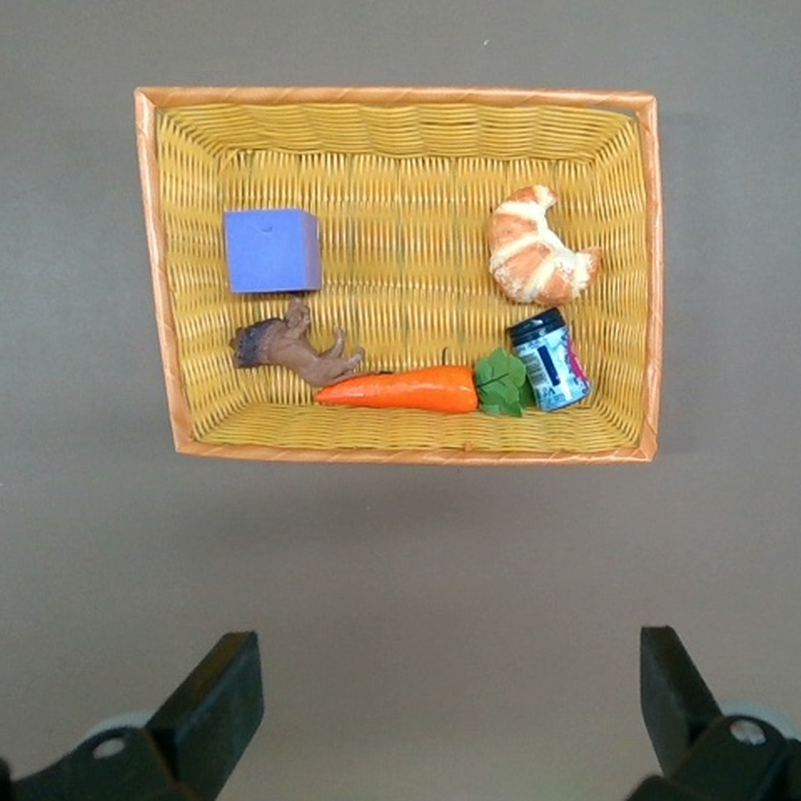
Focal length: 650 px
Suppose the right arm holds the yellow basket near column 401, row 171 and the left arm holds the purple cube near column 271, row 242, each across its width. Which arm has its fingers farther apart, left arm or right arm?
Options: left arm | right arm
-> right arm
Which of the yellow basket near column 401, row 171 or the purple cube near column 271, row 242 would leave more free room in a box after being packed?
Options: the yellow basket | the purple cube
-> the purple cube
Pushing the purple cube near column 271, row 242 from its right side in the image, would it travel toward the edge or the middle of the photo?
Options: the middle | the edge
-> the edge
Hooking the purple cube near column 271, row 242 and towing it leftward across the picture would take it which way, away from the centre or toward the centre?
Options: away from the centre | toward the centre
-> away from the centre
